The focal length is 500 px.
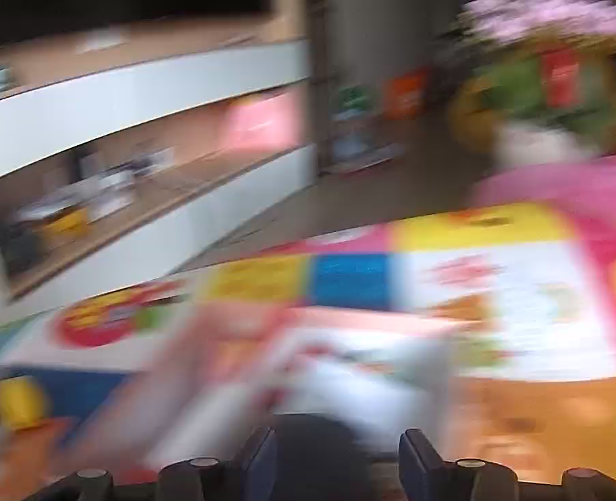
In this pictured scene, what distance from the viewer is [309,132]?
2522mm

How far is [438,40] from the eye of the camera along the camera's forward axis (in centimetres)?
507.7

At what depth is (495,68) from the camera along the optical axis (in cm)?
111.2

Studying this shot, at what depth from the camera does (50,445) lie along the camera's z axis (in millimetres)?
336

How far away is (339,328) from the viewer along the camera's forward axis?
1.171ft

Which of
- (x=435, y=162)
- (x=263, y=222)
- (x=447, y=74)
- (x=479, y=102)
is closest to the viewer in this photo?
(x=479, y=102)

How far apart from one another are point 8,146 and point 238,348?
114.0cm

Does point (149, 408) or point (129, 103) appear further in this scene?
point (129, 103)

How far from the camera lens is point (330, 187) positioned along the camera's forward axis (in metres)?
2.48

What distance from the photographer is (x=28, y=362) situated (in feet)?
1.43

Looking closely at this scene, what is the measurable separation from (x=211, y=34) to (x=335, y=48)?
2.834 feet

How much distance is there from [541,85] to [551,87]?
0.98 inches

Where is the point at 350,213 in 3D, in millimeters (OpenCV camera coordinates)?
(178, -155, 2142)

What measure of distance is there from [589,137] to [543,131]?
0.395ft

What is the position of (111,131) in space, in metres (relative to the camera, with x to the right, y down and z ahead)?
(-0.604, -0.378, 1.473)

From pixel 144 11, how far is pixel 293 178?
1.07 metres

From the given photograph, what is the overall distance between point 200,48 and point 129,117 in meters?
0.59

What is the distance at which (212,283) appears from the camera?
0.53 metres

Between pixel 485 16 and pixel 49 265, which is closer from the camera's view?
pixel 485 16

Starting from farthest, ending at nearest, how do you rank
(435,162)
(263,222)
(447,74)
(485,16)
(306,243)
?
1. (447,74)
2. (435,162)
3. (263,222)
4. (485,16)
5. (306,243)

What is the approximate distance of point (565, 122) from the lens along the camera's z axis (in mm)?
1022

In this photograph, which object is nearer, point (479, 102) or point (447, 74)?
point (479, 102)

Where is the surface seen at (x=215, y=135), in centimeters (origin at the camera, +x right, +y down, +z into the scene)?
(-42.7, -54.0, 231.3)
